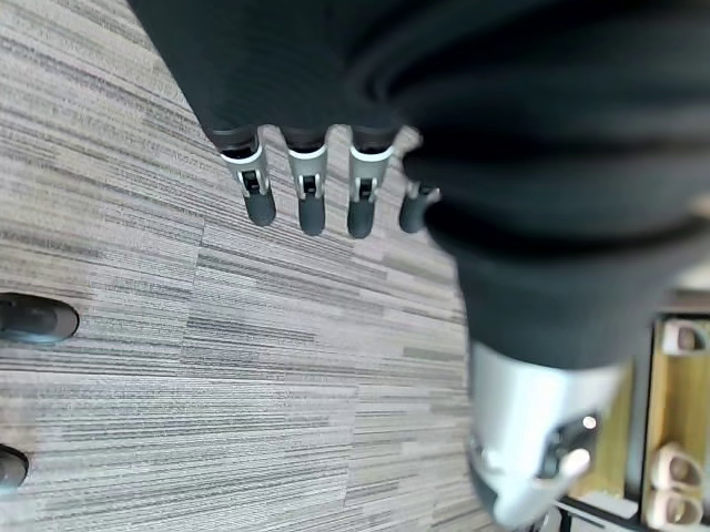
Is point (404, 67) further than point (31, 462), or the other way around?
point (31, 462)

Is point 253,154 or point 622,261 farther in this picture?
point 253,154

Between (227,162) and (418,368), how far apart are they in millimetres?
972

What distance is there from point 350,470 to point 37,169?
0.846 metres

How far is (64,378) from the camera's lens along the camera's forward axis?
51.7cm

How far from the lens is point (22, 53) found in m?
0.474

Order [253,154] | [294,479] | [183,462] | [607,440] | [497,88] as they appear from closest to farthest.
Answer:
1. [497,88]
2. [253,154]
3. [183,462]
4. [294,479]
5. [607,440]

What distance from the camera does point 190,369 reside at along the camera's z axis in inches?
24.73

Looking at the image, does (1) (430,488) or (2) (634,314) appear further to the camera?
(1) (430,488)

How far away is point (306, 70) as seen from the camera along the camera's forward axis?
0.222ft

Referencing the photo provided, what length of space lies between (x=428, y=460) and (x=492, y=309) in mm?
1137

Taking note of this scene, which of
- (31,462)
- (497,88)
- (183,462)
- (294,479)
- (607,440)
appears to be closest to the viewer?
(497,88)

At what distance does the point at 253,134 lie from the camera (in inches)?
4.09

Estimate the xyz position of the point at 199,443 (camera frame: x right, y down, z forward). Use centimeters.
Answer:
(-30.2, 28.9, 64.3)

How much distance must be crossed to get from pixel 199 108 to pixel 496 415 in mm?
104

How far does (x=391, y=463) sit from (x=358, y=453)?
0.435 feet

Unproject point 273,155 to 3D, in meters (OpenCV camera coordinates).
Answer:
(-0.185, -0.272, 0.718)

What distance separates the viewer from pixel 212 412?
656 mm

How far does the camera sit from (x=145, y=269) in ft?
1.894

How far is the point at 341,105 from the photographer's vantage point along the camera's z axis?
3.01 inches

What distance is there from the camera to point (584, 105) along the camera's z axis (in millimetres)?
48

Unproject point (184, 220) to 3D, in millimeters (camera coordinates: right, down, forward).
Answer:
(-314, -119, 612)

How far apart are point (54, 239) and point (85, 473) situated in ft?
1.176
